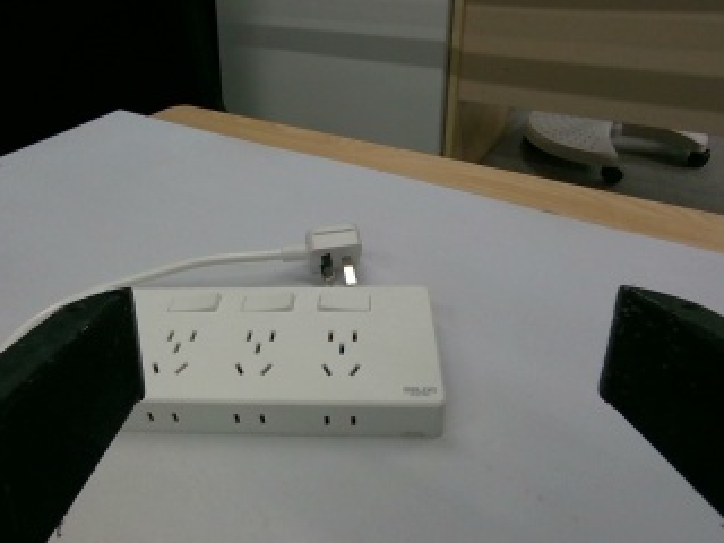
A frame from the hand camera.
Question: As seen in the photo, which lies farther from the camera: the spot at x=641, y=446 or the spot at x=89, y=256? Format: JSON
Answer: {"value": "spot at x=89, y=256"}

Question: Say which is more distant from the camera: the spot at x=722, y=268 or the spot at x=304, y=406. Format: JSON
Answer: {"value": "spot at x=722, y=268"}

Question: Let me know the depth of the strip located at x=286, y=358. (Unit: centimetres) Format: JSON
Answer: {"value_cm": 24.8}

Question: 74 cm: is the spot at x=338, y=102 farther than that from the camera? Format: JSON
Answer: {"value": true}

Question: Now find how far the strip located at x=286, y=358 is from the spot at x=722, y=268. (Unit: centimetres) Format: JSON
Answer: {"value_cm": 29.8}

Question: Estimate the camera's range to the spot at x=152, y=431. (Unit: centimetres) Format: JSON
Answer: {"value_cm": 24.0}

